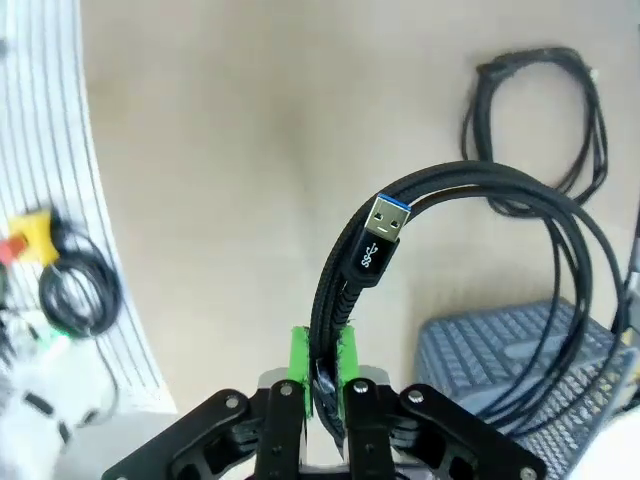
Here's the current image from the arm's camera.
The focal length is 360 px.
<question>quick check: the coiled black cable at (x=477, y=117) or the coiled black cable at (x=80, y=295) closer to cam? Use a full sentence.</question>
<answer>Of the coiled black cable at (x=80, y=295) and the coiled black cable at (x=477, y=117), the one nearer the lens is the coiled black cable at (x=477, y=117).</answer>
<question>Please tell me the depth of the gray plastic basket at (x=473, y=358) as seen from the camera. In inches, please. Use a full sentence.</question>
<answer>The gray plastic basket at (x=473, y=358) sits 11.0 in from the camera.</answer>
